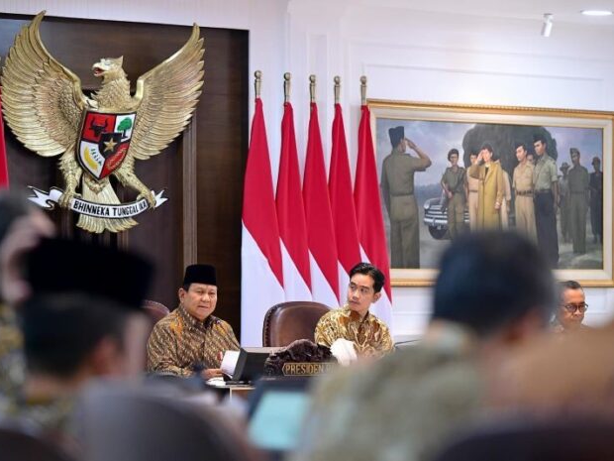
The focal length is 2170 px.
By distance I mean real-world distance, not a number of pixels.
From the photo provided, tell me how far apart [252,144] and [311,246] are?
954 millimetres

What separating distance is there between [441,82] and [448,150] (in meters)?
0.57

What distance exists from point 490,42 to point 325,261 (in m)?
2.97

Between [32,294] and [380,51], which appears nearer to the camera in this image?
[32,294]

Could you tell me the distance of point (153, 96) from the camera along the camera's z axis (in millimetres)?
16243

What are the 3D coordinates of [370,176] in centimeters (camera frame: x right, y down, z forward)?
(50, -42, 1709)

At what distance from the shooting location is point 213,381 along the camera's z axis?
1144 cm

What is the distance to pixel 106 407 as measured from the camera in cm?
335

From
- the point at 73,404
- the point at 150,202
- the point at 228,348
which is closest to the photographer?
the point at 73,404

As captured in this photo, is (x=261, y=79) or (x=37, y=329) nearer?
(x=37, y=329)

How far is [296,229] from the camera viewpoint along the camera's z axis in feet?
54.5

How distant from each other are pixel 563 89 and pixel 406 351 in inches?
639

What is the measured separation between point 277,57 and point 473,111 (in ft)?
6.78

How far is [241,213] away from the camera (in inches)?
671

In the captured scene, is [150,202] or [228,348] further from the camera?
[150,202]

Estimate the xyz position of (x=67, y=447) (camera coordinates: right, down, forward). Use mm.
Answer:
(-402, 365, 3657)

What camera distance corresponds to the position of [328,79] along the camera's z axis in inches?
676

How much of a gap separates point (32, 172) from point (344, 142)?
96.6 inches

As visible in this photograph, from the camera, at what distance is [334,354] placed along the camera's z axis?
1120cm

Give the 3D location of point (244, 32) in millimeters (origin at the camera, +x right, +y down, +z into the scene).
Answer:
(-493, -1554, 17051)

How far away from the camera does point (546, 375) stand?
9.39 feet

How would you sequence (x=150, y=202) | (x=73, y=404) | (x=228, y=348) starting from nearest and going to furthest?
1. (x=73, y=404)
2. (x=228, y=348)
3. (x=150, y=202)

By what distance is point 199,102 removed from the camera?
16.8m
